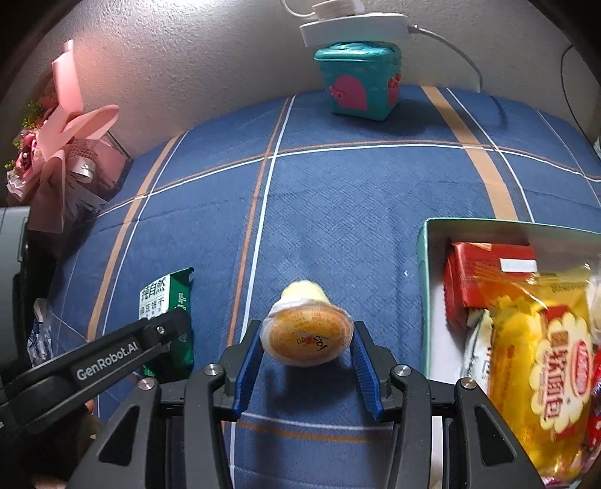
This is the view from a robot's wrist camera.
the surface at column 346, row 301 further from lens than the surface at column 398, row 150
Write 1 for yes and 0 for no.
0

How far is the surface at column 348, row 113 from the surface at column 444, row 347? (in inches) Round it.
10 inches

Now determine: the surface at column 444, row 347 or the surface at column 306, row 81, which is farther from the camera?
The surface at column 306, row 81, by depth.

